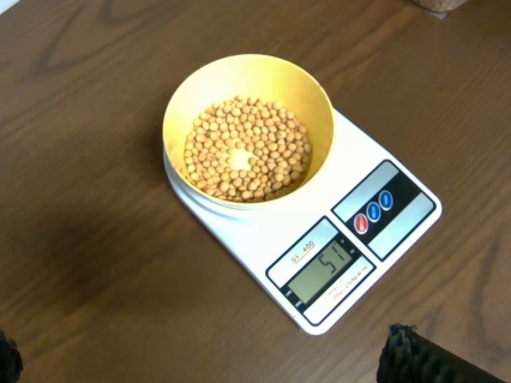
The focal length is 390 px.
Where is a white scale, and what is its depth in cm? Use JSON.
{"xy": [317, 247], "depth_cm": 30.1}
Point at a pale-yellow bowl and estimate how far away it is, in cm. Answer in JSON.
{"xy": [253, 76], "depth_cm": 30.8}
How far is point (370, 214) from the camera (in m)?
0.306
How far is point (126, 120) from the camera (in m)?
0.380
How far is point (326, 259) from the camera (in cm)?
29.8
